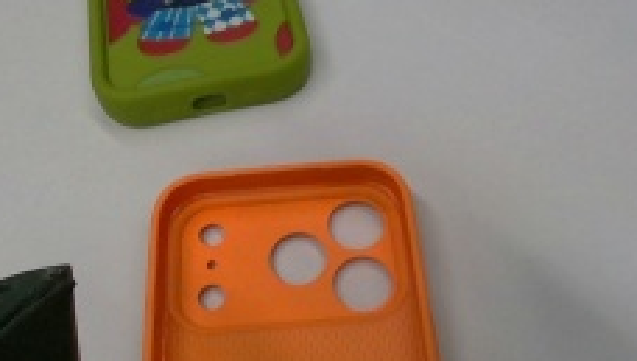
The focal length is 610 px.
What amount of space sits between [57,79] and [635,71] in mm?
203

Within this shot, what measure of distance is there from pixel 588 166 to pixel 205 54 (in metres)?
0.130

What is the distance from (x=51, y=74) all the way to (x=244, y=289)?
11.7 cm

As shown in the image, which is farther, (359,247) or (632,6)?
(632,6)

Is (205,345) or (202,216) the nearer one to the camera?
(205,345)

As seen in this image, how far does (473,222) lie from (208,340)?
0.086 m

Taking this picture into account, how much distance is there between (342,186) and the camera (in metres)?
0.189

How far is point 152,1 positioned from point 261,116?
63 millimetres

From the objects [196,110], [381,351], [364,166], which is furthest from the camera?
[196,110]

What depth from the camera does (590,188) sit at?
187 millimetres

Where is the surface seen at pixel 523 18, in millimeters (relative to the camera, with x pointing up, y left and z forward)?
(58, -74, 227)

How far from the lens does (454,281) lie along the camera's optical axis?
0.173m

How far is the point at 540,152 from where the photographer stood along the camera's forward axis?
0.196 metres

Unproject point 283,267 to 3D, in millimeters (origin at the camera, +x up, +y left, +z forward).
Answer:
(-26, 10, 178)

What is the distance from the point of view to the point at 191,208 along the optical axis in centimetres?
18.8

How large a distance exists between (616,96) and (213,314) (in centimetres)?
14.8

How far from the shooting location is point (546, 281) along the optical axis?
172 millimetres

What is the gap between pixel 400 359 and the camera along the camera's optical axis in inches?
6.28

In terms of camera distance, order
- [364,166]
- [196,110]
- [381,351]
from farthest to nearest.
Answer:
[196,110], [364,166], [381,351]

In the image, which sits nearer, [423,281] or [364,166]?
[423,281]

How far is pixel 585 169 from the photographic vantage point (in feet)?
0.627

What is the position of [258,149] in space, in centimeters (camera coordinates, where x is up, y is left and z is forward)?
(1.0, 2.0, 20.2)

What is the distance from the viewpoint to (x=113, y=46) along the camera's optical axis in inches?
8.54
